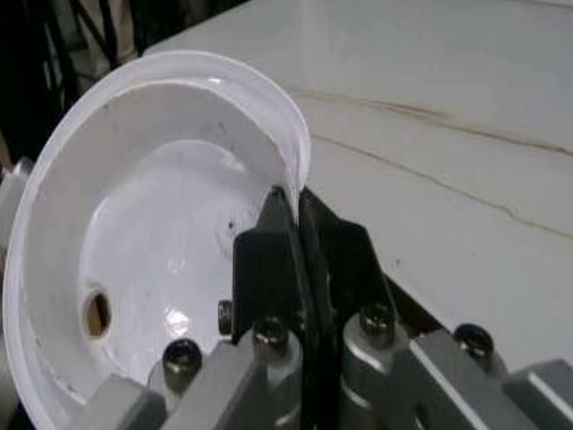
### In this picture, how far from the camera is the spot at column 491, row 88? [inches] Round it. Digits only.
21

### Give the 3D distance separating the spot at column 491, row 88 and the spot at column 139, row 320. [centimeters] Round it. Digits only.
48

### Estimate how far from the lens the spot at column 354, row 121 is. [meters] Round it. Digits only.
0.52

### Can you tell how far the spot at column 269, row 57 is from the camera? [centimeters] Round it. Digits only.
69

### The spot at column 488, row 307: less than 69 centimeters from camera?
yep

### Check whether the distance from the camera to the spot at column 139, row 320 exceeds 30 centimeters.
nope

